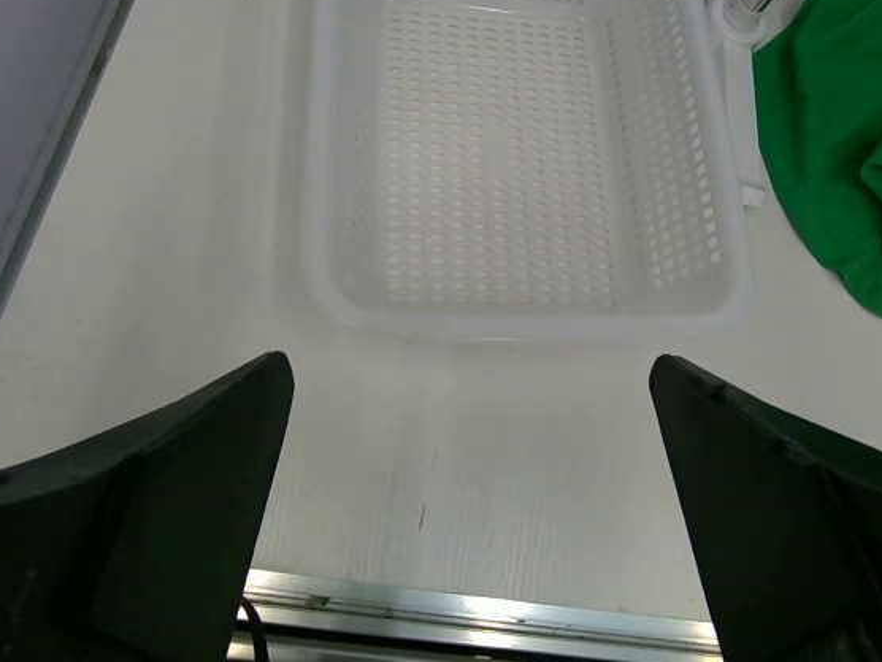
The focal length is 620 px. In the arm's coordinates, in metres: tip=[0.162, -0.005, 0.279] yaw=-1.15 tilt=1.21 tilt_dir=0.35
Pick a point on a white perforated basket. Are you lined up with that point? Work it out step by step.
White perforated basket: pixel (522, 316)
Going straight down, the gripper lands at: (402, 452)
Offset right in the picture ≈ 0.056 m
Offset up in the picture ≈ 0.067 m
Picture right, in the arm's axes = (cos(yaw), sin(yaw)) = (cos(-1.15), sin(-1.15)) = (0.408, -0.913)
Picture up, in the arm's axes = (-sin(yaw), cos(yaw)) = (0.913, 0.408)
Move = offset right × picture right + offset up × picture up = 0.056 × (0.408, -0.913) + 0.067 × (0.913, 0.408) = (0.084, -0.024) m
Target = tip + move = (0.162, -0.005) + (0.084, -0.024) = (0.246, -0.029) m
Length of the move = √(0.084² + (-0.024)²) = 0.087 m
Lined up (within 0.02 m)? 0.087 ≥ 0.02, so no
